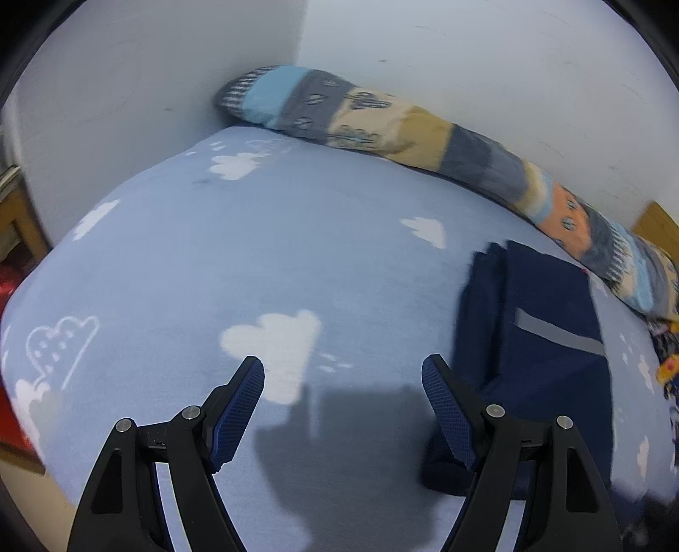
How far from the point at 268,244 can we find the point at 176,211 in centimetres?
16.1

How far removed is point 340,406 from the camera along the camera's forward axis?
197 millimetres

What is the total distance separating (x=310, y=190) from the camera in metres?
0.40

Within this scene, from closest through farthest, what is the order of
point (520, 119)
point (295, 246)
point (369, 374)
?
point (369, 374) < point (295, 246) < point (520, 119)

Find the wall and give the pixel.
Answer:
(488, 64)

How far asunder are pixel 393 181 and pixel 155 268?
0.43 meters

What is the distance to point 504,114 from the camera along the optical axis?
82.7cm

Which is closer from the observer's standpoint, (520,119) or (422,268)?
(422,268)

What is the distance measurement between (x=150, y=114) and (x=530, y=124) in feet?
4.56

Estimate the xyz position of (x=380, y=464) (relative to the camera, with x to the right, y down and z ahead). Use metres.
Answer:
(0.029, 0.137, 0.169)

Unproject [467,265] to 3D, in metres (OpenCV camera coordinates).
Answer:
(0.180, -0.032, 0.351)

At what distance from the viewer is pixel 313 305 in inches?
10.11

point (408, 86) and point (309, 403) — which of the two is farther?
point (408, 86)

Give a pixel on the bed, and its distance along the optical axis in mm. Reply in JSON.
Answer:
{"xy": [297, 263], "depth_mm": 288}

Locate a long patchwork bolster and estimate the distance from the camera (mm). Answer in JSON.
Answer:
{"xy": [425, 128], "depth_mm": 487}

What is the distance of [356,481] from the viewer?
0.515 feet

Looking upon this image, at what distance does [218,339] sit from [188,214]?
0.680 feet

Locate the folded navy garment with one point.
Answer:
[548,340]

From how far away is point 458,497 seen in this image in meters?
0.15

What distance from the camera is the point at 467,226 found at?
42.4 centimetres

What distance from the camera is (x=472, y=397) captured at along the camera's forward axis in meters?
0.08
